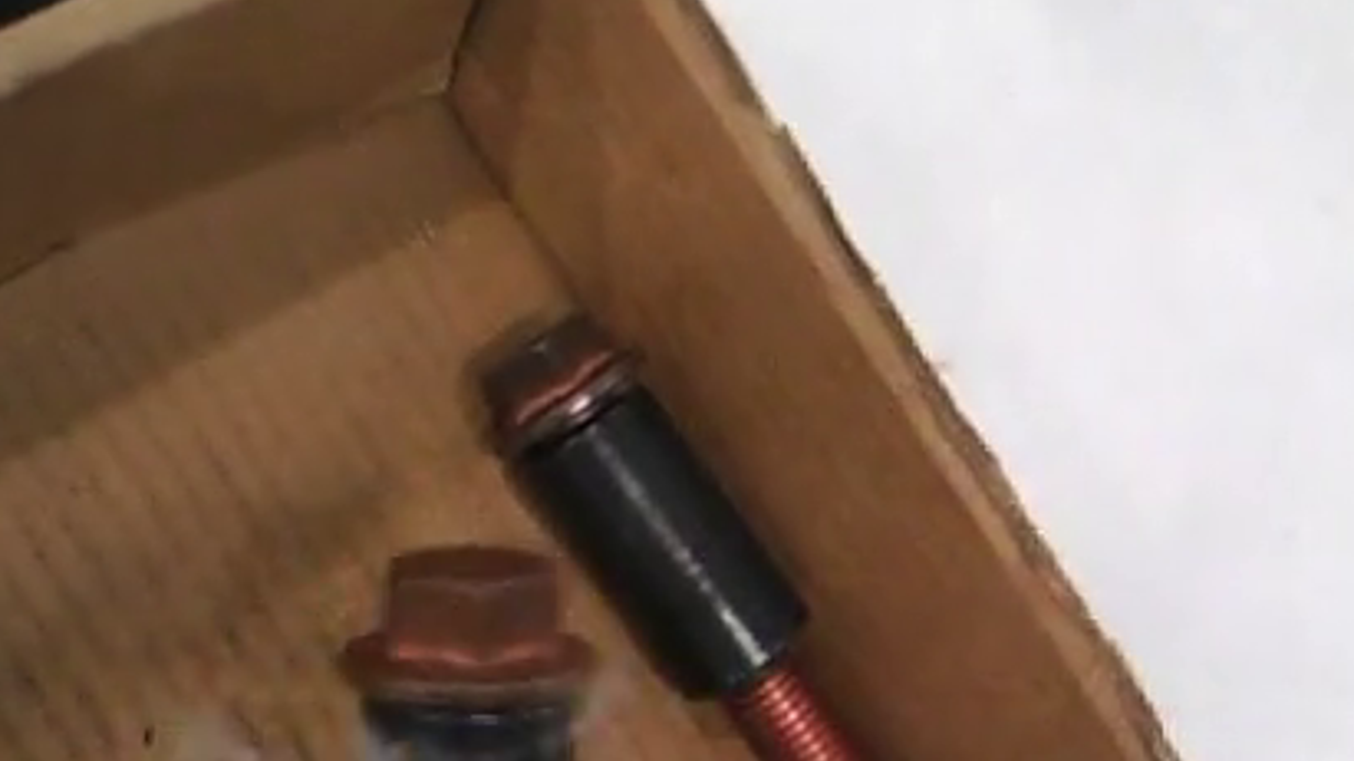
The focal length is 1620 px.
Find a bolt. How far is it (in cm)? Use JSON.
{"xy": [594, 449], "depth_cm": 17.9}
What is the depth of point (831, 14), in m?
0.220
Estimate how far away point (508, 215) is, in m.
0.198
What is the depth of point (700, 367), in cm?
18.8
